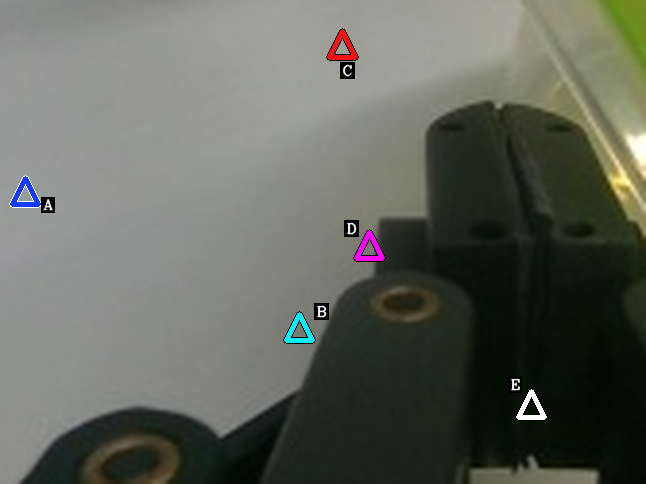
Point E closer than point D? Yes
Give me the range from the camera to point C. 0.135 m
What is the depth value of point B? 0.115 m
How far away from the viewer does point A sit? 0.117 m
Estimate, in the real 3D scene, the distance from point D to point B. 0.016 m
